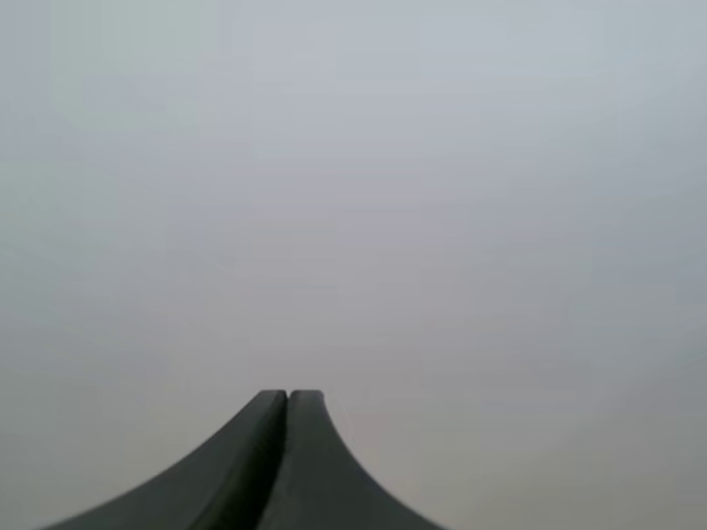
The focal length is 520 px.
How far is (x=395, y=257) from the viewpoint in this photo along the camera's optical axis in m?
0.44

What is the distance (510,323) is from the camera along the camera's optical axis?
44.6cm

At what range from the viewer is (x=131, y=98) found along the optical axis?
1.407 feet

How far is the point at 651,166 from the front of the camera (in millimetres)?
426

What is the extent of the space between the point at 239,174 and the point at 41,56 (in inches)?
7.47

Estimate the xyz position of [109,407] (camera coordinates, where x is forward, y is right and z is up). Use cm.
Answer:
(46.4, -22.4, -13.1)

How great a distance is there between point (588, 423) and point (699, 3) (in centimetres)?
35.4

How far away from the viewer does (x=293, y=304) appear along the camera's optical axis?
0.45 m

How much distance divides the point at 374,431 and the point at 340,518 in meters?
0.42

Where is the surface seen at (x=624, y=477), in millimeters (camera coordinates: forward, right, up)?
(462, 246, -194)

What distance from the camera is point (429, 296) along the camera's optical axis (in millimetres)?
445

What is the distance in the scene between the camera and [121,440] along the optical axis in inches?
18.44

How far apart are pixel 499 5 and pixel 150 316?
389 mm

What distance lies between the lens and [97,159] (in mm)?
436

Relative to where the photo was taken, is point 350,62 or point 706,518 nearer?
point 350,62

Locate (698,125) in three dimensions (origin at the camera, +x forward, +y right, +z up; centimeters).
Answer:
(42.1, 27.9, 11.3)

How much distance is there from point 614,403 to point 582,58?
0.29 meters

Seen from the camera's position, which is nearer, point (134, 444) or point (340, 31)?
point (340, 31)

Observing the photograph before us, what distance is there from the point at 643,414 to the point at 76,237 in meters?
0.52

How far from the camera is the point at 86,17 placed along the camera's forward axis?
1.383 feet
